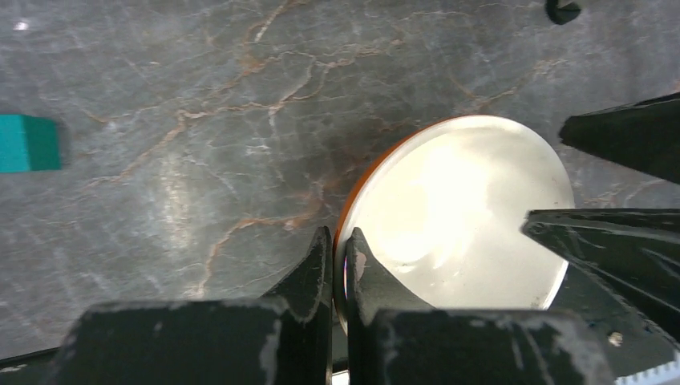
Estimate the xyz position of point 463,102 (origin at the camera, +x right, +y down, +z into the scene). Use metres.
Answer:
(0.075, -0.059, 0.221)

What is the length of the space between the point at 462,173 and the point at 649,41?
0.213 meters

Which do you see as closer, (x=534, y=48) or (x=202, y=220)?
(x=202, y=220)

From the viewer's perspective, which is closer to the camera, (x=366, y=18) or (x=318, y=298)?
(x=318, y=298)

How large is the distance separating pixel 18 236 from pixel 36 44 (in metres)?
0.094

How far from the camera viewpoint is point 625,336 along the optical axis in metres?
0.262

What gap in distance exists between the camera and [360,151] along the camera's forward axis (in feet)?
0.682

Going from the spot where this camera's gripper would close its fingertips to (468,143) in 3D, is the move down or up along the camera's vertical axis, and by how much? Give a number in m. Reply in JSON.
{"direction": "up", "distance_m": 0.041}

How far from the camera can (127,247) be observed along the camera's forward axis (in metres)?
0.182

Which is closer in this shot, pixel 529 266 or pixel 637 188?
pixel 529 266

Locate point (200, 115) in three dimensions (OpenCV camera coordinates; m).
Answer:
(-0.078, -0.042, 0.186)

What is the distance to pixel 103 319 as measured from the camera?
1.31 inches

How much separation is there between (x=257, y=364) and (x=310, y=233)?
6.87 inches

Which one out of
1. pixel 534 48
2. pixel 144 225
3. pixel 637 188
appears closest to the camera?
pixel 144 225

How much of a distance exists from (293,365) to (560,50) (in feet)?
0.900

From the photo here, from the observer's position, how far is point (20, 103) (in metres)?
0.167

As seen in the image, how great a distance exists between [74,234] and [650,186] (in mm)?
384

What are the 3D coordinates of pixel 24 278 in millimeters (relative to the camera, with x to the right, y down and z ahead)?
(-161, 43, 173)

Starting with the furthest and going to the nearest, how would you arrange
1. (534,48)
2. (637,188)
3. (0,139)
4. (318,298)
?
(637,188) → (534,48) → (0,139) → (318,298)

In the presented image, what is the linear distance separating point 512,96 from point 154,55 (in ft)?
0.711

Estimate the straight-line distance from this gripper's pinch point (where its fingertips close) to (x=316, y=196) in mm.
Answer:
59

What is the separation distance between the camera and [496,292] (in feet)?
0.571

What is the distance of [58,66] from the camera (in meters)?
0.169

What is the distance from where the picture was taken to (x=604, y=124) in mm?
154

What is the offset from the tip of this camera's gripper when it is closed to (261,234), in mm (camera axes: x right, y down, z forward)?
(-46, 5, 49)

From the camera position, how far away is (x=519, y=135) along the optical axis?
0.456ft

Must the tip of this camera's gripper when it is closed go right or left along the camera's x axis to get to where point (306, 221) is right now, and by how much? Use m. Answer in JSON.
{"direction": "left", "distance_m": 0.021}
